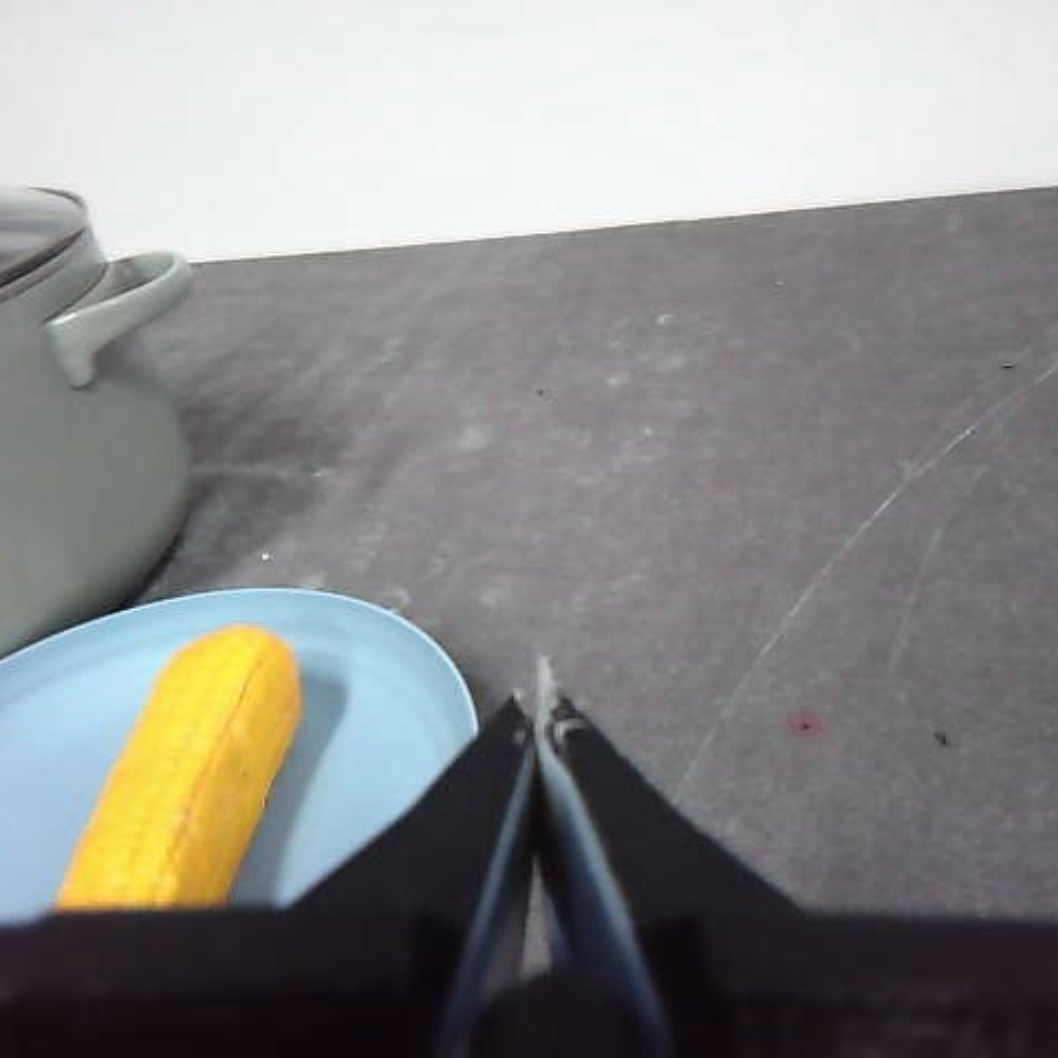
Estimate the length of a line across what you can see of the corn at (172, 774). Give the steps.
True size ~ 4.0 cm
Edge pixels: (122, 752), (260, 812)
Size in the image = sqrt((260 - 122)**2 + (812 - 752)**2) = 150 px
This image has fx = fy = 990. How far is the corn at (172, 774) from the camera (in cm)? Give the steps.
Depth = focal length * true size / size in the image = 990 * 4.0 / 150 = 26.4 cm
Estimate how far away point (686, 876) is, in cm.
8.4
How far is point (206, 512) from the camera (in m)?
0.46
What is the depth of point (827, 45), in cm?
64.5
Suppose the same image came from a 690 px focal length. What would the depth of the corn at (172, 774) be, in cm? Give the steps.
Depth = focal length * true size / size in the image = 690 * 4.0 / 150 = 18.4 cm
